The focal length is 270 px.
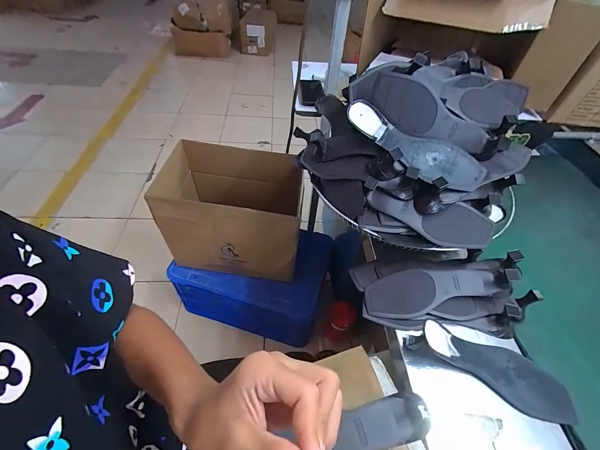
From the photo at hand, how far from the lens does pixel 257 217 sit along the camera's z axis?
0.78 meters

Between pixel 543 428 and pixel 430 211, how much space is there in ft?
1.09

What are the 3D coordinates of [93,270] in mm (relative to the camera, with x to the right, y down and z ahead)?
(-240, 52, 317)

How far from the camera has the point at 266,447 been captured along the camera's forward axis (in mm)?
165

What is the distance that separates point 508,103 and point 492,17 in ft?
1.79

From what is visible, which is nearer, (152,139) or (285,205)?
(285,205)

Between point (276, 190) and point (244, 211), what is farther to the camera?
point (276, 190)

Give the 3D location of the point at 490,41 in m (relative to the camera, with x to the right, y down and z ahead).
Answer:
(0.708, -0.680, 1.014)

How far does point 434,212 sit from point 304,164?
262 millimetres

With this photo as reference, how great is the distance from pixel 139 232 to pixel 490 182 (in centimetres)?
165.7

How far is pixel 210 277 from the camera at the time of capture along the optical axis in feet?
3.32

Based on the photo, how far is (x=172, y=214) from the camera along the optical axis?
797 millimetres

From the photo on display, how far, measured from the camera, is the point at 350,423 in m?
0.33

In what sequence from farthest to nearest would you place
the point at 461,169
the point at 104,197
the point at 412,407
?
the point at 104,197 > the point at 461,169 > the point at 412,407

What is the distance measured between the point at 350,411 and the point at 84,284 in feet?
1.12

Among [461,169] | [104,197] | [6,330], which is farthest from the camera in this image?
[104,197]

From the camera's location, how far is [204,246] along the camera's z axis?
932 mm

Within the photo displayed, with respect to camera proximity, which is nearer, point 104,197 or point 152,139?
point 104,197

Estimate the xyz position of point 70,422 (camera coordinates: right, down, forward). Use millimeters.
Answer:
(-175, 151, 209)

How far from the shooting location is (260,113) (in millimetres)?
2357

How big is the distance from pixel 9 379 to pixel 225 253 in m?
0.76

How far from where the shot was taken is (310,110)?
33.18 inches

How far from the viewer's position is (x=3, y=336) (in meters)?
0.19
